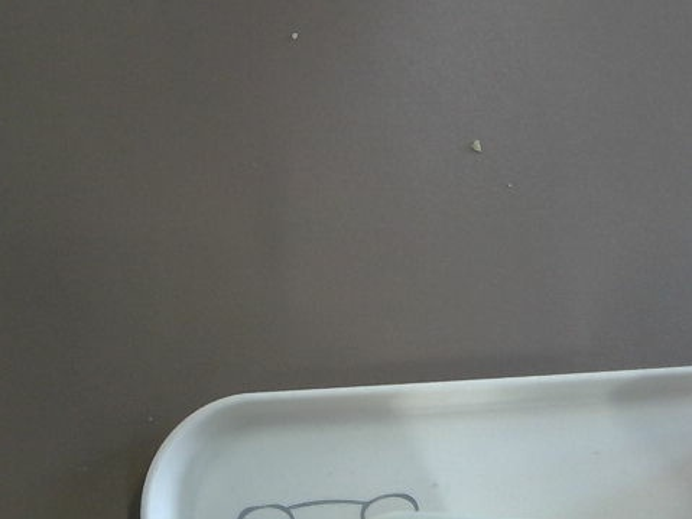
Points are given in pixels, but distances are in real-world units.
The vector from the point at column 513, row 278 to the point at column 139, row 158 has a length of 5.6 inches.
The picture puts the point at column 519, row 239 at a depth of 10.0 inches.
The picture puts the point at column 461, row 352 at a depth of 9.5 inches.
